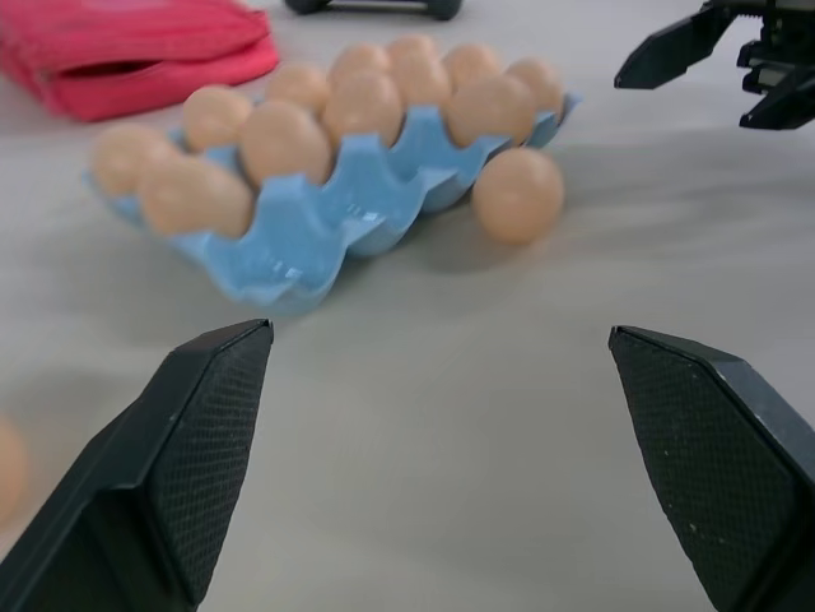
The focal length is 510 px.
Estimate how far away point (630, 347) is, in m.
0.10
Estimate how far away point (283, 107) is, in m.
0.23
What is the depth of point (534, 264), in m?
0.22
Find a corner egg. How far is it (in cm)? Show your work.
Pixel: (282, 143)
Endpoints: (238, 143), (329, 141)
Size in the image = sqrt((329 - 238)^2 + (143 - 141)^2) = 91 px
Real size ≈ 4.1 cm
Distance = focal length * real size / size in the image = 510 * 4.1 / 91 = 23.0 cm
